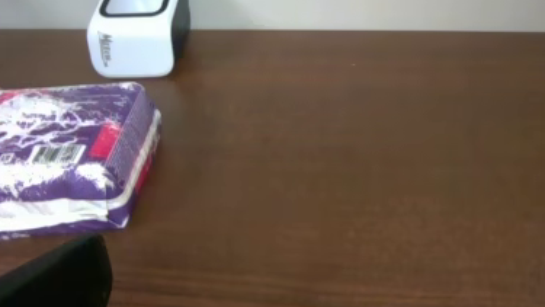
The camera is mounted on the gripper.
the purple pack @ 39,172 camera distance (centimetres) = 29.9
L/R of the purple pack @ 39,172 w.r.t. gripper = left
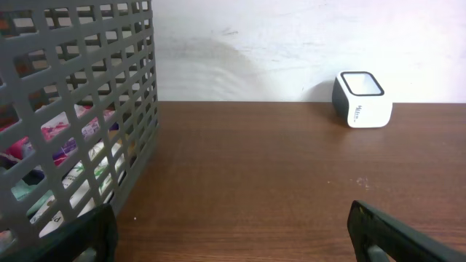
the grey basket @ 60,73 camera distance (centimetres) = 16.6
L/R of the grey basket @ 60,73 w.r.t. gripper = left
